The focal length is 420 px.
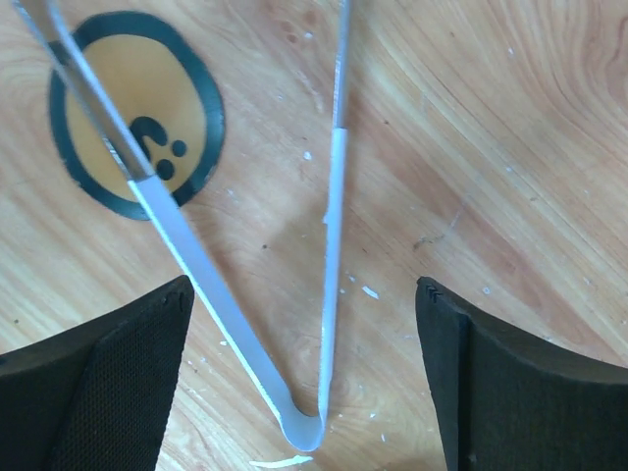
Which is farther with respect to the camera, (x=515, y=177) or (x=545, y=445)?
(x=515, y=177)

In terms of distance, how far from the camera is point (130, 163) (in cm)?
19.5

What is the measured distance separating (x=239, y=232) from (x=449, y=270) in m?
0.100

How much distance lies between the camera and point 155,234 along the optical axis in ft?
0.677

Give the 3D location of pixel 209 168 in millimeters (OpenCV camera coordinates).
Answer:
(-48, -31, 196)

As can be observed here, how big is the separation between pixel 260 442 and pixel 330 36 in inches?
8.00

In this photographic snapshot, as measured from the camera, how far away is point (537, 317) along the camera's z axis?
196 mm

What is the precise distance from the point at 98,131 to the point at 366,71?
0.411 ft

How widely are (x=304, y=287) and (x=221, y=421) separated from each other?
8.8cm

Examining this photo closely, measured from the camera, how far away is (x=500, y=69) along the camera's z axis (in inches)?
6.93

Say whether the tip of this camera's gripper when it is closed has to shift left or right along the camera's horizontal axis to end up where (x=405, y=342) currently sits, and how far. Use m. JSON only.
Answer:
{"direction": "right", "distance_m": 0.048}

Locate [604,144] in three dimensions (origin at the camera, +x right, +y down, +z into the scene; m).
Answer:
(0.126, -0.039, 0.178)

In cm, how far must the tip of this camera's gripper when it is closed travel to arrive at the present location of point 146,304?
5.4

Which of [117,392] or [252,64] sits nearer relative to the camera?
[117,392]

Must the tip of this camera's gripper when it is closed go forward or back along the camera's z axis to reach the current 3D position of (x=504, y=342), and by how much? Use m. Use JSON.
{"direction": "back", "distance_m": 0.061}

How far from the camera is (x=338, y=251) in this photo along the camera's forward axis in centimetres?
19.9

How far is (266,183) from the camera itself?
19.6 centimetres

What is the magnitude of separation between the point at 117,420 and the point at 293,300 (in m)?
0.117

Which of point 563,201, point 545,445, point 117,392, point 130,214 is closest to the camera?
point 545,445

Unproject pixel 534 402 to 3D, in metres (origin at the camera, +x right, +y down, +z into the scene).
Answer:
(0.036, 0.027, 0.067)

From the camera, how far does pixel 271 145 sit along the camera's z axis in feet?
0.631

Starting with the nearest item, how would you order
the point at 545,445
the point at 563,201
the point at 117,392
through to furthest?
1. the point at 545,445
2. the point at 117,392
3. the point at 563,201

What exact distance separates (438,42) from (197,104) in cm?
10.9

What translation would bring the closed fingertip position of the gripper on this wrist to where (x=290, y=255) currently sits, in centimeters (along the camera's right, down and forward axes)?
(-0.8, -0.9, 5.3)

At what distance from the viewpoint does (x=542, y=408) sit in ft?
0.212

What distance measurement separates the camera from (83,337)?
0.092 m
